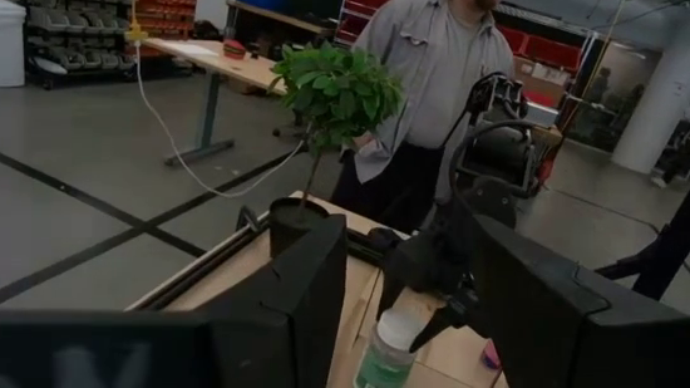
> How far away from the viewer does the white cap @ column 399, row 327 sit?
About 479 millimeters.
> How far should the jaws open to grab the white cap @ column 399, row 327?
About 44 millimeters.
